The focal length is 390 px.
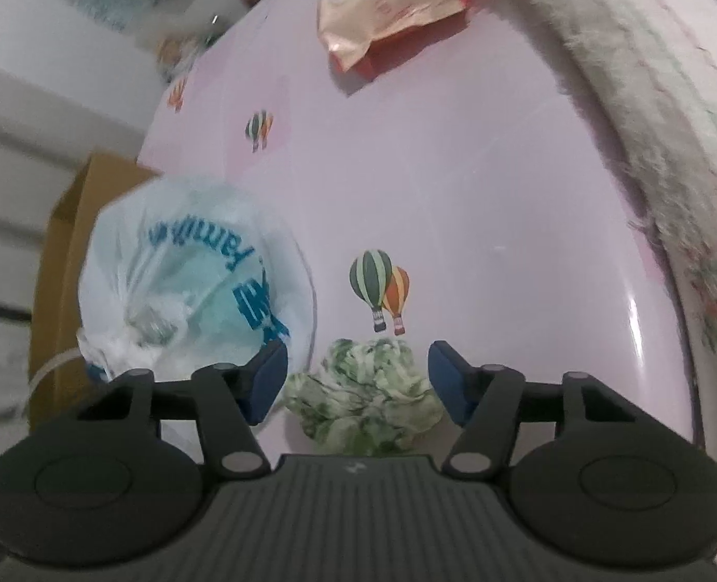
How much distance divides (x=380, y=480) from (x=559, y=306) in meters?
0.16

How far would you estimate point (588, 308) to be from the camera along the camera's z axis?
6.59 inches

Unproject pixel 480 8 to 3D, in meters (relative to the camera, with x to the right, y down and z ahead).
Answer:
(0.091, -0.207, 0.219)

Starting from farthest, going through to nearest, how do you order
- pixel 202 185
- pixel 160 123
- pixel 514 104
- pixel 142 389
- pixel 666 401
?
pixel 160 123 > pixel 202 185 > pixel 514 104 > pixel 666 401 > pixel 142 389

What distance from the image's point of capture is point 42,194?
1.35m

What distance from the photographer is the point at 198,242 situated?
24.2 cm

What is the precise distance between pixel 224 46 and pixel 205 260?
406 millimetres

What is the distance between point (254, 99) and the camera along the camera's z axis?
370 mm

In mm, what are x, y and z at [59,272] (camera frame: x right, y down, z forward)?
(-509, -24, 517)

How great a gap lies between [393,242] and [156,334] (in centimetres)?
17.2

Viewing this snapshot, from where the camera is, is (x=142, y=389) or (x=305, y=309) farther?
(x=305, y=309)

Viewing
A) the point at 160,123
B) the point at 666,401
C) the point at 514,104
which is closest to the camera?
the point at 666,401

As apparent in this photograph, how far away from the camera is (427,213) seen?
233 mm

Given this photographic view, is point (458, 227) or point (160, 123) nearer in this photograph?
point (458, 227)

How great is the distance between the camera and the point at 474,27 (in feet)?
0.72

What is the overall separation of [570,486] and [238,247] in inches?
9.05

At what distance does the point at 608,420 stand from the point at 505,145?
17.6 centimetres

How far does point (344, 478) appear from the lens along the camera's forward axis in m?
0.06

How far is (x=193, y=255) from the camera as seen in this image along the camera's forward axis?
242mm

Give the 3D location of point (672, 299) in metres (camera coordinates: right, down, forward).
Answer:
(0.144, 0.006, 0.135)

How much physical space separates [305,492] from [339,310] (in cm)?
20.5

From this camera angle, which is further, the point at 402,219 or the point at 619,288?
the point at 402,219

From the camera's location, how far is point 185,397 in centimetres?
8.2
